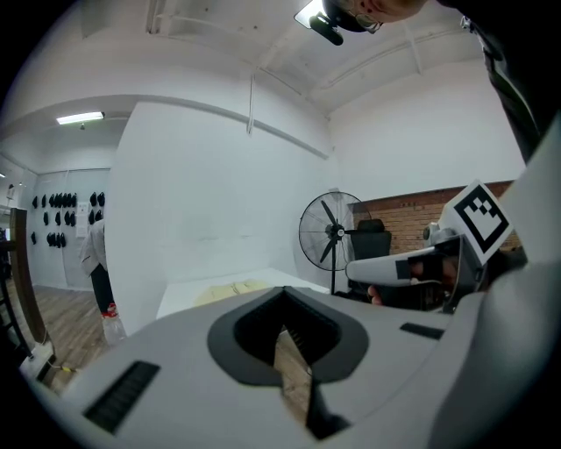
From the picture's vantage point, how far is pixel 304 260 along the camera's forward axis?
1.364m

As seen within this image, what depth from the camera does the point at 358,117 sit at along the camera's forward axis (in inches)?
56.23

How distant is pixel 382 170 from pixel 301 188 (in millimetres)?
1008

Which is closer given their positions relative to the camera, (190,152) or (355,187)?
(190,152)

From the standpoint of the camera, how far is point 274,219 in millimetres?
1194

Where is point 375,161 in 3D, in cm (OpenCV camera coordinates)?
(116.3, -76.3, 132.4)

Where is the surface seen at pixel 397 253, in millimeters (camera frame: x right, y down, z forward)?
(1401, 360, 1257)

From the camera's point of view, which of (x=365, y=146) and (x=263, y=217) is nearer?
(x=263, y=217)

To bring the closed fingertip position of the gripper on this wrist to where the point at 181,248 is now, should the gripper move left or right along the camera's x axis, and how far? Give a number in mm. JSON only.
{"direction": "left", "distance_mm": 667}

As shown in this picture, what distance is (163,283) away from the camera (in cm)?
64.7

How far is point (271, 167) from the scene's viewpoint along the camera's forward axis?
121.9 centimetres

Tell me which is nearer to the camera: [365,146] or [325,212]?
[325,212]

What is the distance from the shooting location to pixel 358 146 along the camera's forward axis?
147.8cm

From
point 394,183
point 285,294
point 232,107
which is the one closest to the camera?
point 285,294

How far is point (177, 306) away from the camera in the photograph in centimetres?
45.1

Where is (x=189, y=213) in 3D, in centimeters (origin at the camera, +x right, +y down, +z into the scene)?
(-62.1, -7.1, 79.7)

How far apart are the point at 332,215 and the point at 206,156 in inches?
46.47

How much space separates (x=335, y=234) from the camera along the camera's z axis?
1.176m

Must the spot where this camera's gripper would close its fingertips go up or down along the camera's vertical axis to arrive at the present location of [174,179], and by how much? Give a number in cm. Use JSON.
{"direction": "up", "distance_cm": 36.2}

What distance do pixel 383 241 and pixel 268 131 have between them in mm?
1733

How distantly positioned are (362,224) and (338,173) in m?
0.829

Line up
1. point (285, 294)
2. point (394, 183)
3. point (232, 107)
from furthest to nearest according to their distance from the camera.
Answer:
point (394, 183) > point (232, 107) > point (285, 294)

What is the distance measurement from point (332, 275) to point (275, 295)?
136.2 cm

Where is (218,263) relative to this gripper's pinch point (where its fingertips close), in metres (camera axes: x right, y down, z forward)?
(-0.454, 0.233, 0.770)

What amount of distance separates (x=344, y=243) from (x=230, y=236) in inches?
40.71

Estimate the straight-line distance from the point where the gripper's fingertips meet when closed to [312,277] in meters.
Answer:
1.465

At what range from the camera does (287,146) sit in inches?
54.22
